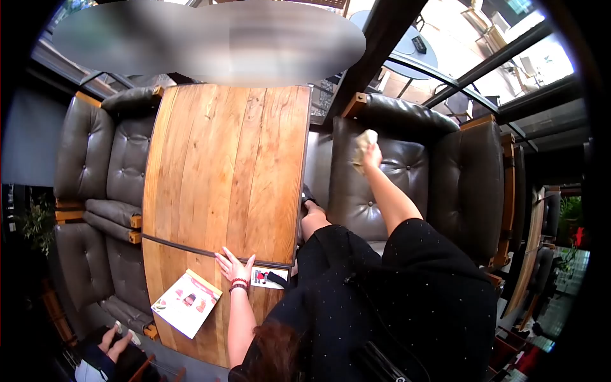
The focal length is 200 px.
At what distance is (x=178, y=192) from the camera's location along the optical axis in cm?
59.3

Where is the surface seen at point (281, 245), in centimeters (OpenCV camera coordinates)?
(-5.1, 18.2, 60.1)

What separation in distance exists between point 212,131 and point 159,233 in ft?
1.386

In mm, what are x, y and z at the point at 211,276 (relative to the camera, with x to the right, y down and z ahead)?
(-304, 310, 591)

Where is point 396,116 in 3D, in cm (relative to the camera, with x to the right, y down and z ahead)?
(43.5, -31.8, 74.3)

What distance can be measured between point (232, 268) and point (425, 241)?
529 mm

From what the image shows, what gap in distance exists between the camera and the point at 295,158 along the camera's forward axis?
2.009 feet

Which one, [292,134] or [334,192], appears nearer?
[292,134]

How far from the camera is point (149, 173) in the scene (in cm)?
58.9

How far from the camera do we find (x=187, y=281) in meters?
0.538

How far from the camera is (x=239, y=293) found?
0.454 metres

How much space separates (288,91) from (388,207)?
490mm

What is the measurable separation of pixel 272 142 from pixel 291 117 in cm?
10.5

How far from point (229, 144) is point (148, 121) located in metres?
0.803

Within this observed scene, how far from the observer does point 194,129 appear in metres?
0.600

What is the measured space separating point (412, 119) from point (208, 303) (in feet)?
3.610

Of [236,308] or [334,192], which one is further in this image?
[334,192]

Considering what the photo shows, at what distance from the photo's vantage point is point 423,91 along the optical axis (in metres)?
1.527

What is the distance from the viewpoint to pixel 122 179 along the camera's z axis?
777 millimetres

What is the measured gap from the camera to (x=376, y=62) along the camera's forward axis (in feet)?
1.659
